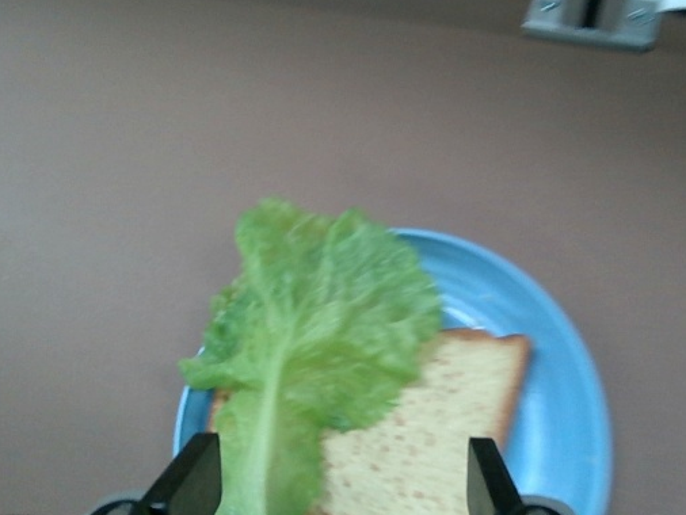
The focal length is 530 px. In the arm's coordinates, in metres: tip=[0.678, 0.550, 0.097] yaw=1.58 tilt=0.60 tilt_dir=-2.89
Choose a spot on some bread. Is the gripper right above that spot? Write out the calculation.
Bread: pixel (392, 503)
Going straight down, the gripper lands at: (385, 476)
Gap right in the picture: about 0.002 m
Gap up in the picture: about -0.011 m
Picture right, in the arm's axes = (cos(yaw), sin(yaw)) = (cos(1.58), sin(1.58)) = (-0.009, 1.000)
Picture up, in the arm's axes = (-sin(yaw), cos(yaw)) = (-1.000, -0.009)
Move = gap right * picture right + gap up * picture up = 0.002 * (-0.009, 1.000) + (-0.011) * (-1.000, -0.009) = (0.011, 0.002) m
Goal = tip + move = (0.678, 0.550) + (0.011, 0.002) = (0.689, 0.552) m
Distance to move = sqrt(0.011^2 + 0.002^2) = 0.011 m
Lined up (within 0.02 m)? 0.011 < 0.02, so yes
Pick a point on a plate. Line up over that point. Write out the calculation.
Plate: pixel (557, 453)
Going straight down, the gripper lands at: (385, 476)
Gap right in the picture: about 0.076 m
Gap up in the picture: about 0.007 m
Picture right, in the arm's axes = (cos(yaw), sin(yaw)) = (cos(1.58), sin(1.58)) = (-0.009, 1.000)
Picture up, in the arm's axes = (-sin(yaw), cos(yaw)) = (-1.000, -0.009)
Move = gap right * picture right + gap up * picture up = 0.076 * (-0.009, 1.000) + 0.007 * (-1.000, -0.009) = (-0.008, 0.076) m
Goal = tip + move = (0.678, 0.550) + (-0.008, 0.076) = (0.670, 0.626) m
Distance to move = sqrt((-0.008)^2 + 0.076^2) = 0.076 m
Lined up before moving (within 0.02 m)? 0.076 >= 0.02, so no
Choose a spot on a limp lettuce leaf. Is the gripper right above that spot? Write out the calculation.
Limp lettuce leaf: pixel (319, 330)
Going straight down, the gripper lands at: (385, 476)
Gap right in the picture: about -0.024 m
Gap up in the picture: about 0.060 m
Picture right, in the arm's axes = (cos(yaw), sin(yaw)) = (cos(1.58), sin(1.58)) = (-0.009, 1.000)
Picture up, in the arm's axes = (-sin(yaw), cos(yaw)) = (-1.000, -0.009)
Move = gap right * picture right + gap up * picture up = -0.024 * (-0.009, 1.000) + 0.060 * (-1.000, -0.009) = (-0.060, -0.025) m
Goal = tip + move = (0.678, 0.550) + (-0.060, -0.025) = (0.618, 0.525) m
Distance to move = sqrt((-0.060)^2 + (-0.025)^2) = 0.065 m
Lined up (within 0.02 m)? 0.065 >= 0.02, so no
